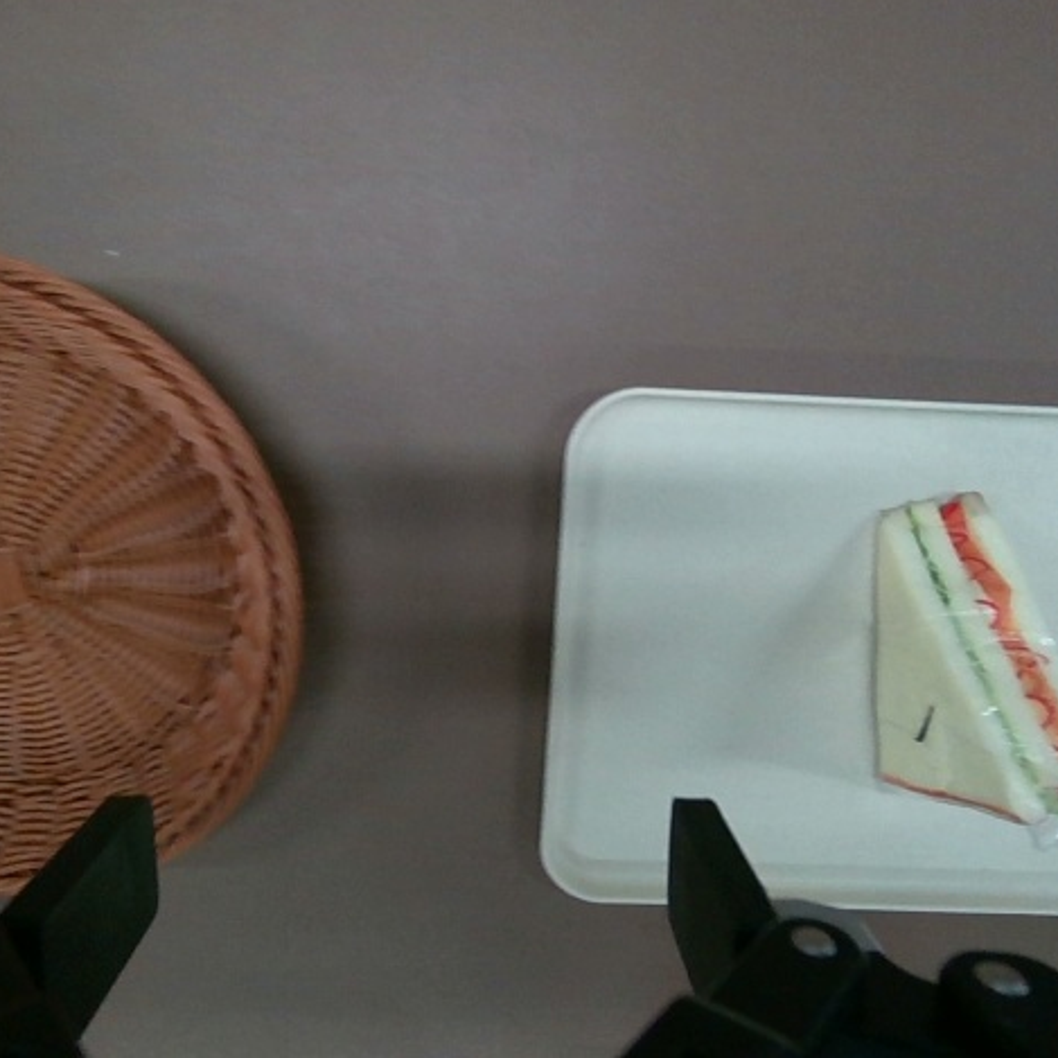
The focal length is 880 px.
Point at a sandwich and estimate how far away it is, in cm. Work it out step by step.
Pixel: (975, 675)
Endpoints: (893, 511), (1011, 821)
Size in the image = √((1011 − 893)² + (821 − 511)²) = 332 px
Physical size ≈ 14.3 cm
Distance from the camera = focal length × physical size / size in the image = 880 × 14.3 / 332 = 37.9 cm
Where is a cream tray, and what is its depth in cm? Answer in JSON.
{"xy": [725, 607], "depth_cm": 42.8}
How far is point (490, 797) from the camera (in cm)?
45.3
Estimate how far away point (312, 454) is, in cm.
41.1
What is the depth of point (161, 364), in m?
0.344
